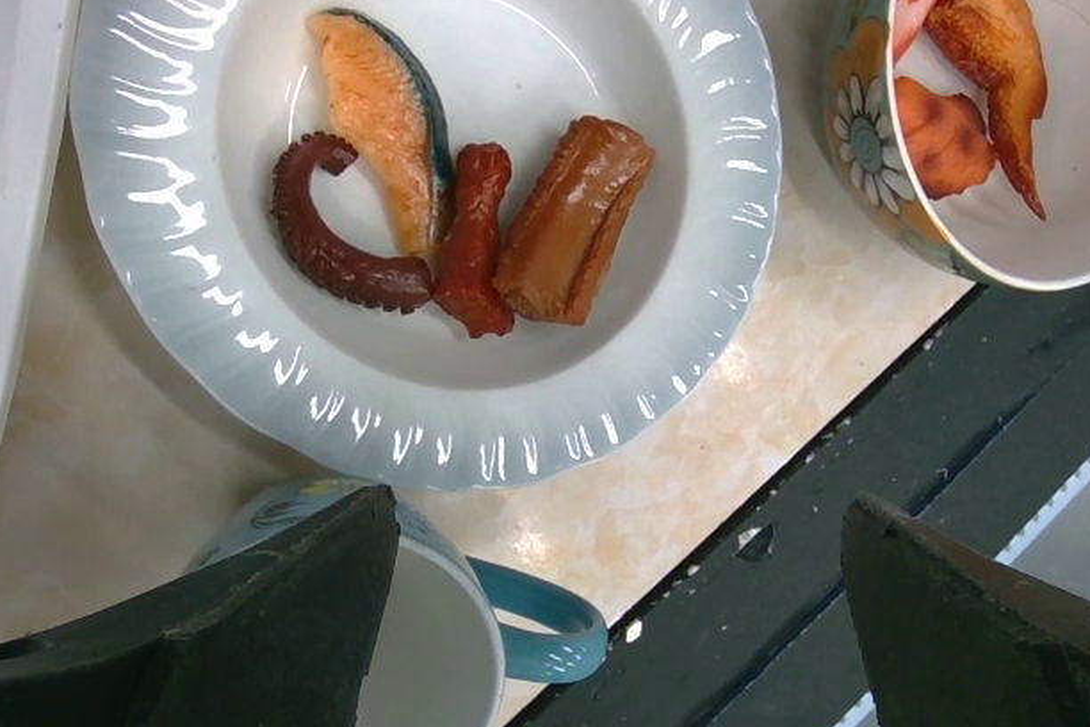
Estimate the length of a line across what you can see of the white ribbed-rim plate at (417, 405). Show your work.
Physical span ≈ 20.3 cm
Edge pixels: (100, 237), (770, 237)
Span in pixels = 770 − 100 = 670 px
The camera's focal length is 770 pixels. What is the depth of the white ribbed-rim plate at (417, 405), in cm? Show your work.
Depth = focal length × physical span ÷ span in pixels = 770 × 20.3 ÷ 670 = 23.3 cm
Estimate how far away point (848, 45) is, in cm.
25.6
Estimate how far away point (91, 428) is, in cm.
24.2
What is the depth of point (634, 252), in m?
0.270
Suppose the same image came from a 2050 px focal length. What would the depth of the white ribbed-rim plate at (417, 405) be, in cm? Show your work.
Depth = focal length × physical span ÷ span in pixels = 2050 × 20.3 ÷ 670 = 62.1 cm
